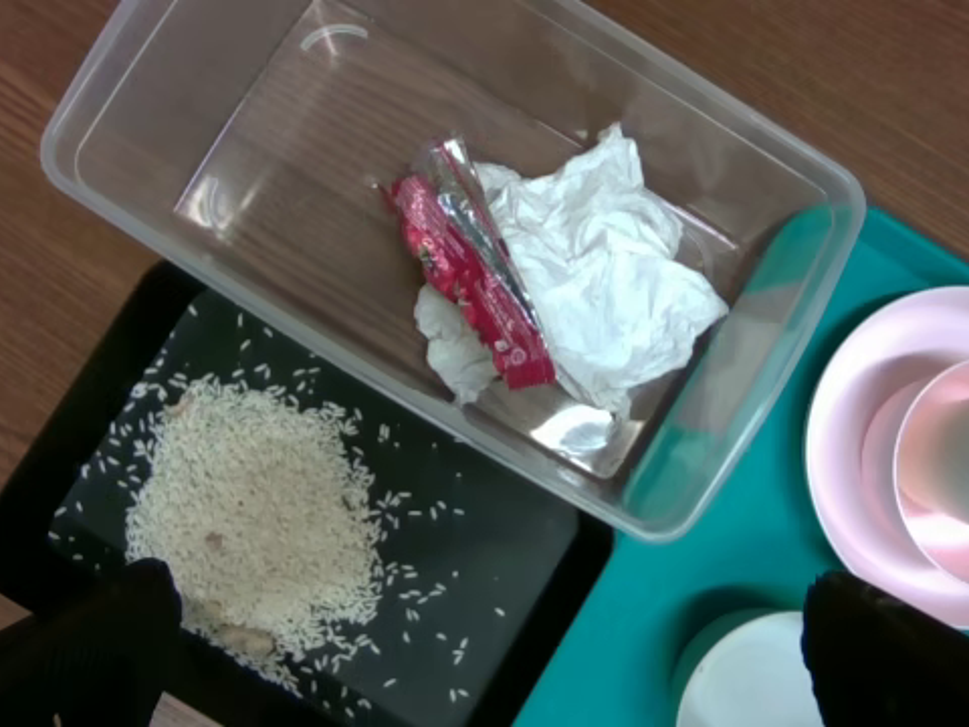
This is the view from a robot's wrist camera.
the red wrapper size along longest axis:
12.0 centimetres
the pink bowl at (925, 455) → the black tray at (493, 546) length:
22.5 centimetres
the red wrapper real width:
3.9 centimetres
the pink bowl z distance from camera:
32.1 centimetres
